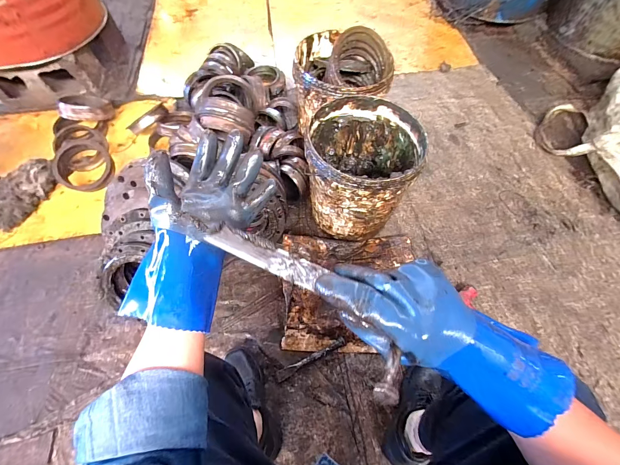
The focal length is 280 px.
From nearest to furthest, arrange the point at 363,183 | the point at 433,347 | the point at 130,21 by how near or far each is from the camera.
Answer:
1. the point at 433,347
2. the point at 363,183
3. the point at 130,21

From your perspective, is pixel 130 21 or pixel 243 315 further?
pixel 130 21

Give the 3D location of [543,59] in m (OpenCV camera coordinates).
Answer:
(1.033, -0.765, 1.239)

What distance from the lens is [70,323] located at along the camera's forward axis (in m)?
0.79

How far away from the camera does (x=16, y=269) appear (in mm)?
855

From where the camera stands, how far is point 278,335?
0.78 metres

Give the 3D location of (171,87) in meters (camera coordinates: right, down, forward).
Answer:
(-0.579, -0.609, 1.174)

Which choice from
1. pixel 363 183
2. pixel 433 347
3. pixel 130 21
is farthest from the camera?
pixel 130 21

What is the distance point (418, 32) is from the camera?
1.32 m

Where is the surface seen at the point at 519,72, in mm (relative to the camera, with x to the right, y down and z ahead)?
(895, -683, 1200)

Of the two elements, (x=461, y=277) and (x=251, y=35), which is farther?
(x=251, y=35)

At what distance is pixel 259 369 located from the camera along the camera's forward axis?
73.8cm

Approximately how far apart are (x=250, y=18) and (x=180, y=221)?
150.8cm

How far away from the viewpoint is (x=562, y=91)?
1.14m

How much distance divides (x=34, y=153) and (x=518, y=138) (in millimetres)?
1784

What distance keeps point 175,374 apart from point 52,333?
76.6 centimetres

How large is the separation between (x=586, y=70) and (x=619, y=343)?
1122 millimetres

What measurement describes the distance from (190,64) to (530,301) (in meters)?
1.54

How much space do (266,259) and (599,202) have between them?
1102mm

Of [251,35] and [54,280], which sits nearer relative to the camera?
[54,280]

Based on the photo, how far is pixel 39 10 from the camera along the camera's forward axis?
2.873ft

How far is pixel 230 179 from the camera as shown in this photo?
1.267 feet

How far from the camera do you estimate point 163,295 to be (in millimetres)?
314
